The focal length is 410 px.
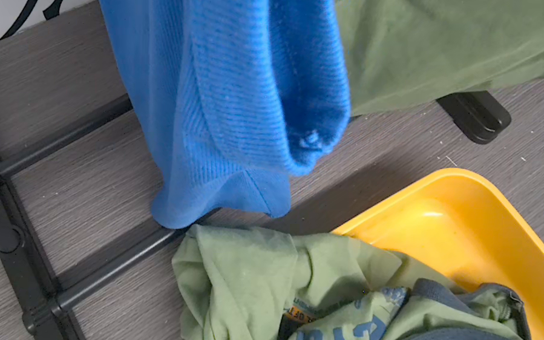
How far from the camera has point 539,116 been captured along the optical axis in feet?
1.991

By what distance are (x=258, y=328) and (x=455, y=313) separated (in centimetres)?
17.3

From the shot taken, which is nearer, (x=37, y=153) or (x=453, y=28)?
(x=453, y=28)

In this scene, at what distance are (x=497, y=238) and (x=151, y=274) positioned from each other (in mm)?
373

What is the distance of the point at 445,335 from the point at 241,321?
17.9 cm

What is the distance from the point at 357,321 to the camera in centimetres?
36.4

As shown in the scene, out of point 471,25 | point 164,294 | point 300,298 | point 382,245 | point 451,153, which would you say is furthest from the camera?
point 451,153

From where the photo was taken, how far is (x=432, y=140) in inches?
22.08

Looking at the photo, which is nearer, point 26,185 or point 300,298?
point 300,298

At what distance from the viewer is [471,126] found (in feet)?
1.848

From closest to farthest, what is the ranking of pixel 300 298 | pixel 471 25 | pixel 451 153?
pixel 471 25, pixel 300 298, pixel 451 153

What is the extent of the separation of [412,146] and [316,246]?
23.1 cm

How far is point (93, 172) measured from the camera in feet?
1.505

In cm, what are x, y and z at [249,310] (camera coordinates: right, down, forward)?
(-2.2, 11.3, 35.1)

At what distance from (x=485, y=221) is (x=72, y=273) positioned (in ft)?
1.477

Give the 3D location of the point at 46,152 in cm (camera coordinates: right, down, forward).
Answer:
(-26.0, -2.0, 43.2)

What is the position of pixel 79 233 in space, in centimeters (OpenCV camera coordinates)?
(-21.8, 6.7, 43.0)

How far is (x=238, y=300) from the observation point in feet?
1.140

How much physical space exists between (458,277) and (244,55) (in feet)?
1.513

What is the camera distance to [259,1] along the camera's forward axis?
93mm

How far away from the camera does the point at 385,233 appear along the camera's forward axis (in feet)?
1.607

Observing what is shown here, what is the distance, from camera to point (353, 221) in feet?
1.377

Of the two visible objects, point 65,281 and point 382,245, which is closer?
point 65,281
